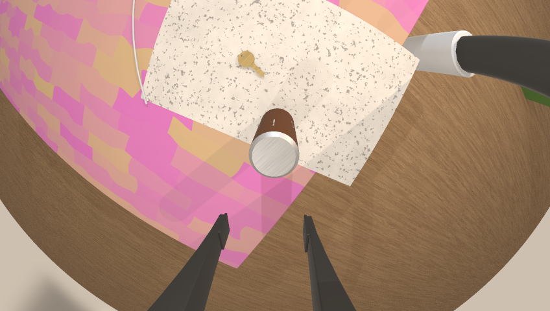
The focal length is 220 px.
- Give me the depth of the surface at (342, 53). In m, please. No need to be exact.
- 0.29 m
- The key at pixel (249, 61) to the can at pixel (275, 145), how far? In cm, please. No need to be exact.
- 16 cm
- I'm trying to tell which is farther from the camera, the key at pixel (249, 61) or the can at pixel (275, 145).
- the key
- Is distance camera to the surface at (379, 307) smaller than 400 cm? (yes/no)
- yes
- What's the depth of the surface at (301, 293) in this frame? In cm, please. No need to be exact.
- 162 cm
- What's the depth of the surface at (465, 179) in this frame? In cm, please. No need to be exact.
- 113 cm
